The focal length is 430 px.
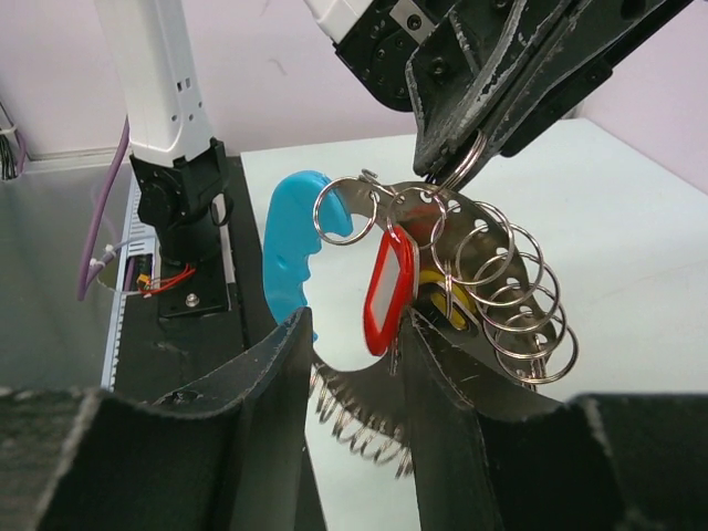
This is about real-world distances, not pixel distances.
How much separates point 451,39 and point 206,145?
0.33 m

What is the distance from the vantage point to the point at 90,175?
2.112 ft

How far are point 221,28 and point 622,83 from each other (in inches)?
28.22

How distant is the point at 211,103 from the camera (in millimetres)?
709

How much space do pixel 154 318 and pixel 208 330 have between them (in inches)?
2.39

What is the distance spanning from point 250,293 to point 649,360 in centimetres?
42.6

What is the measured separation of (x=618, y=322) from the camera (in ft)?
1.55

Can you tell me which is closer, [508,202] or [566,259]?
[566,259]

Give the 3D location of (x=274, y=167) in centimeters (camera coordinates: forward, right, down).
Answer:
(69.1, -13.4, -16.1)

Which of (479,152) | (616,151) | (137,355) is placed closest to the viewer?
(479,152)

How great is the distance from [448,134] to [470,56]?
0.04 metres

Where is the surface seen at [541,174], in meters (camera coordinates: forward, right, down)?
(0.708, 0.300, -0.155)

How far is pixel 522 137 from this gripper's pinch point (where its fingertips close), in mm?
97

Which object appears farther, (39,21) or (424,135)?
(39,21)

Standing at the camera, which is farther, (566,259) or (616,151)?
(616,151)

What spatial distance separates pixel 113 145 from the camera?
2.276 ft

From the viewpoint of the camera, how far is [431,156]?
0.396 ft

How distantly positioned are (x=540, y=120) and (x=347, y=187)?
0.08 meters

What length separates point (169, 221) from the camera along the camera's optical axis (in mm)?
437

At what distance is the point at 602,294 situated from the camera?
50.4cm

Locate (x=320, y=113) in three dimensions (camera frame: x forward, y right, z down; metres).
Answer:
(0.771, -0.069, -0.277)

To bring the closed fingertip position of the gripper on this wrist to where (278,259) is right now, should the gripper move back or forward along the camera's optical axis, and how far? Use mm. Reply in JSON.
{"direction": "forward", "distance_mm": 39}

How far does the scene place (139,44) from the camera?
336 mm

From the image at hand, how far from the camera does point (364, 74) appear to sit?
25.3cm

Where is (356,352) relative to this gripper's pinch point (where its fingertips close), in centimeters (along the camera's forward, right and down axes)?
(27.9, -0.1, 6.6)

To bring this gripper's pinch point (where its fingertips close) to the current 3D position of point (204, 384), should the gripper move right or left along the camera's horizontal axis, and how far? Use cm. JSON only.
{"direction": "left", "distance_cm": 2.9}

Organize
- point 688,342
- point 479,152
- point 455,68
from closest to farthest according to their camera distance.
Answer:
point 479,152 < point 455,68 < point 688,342
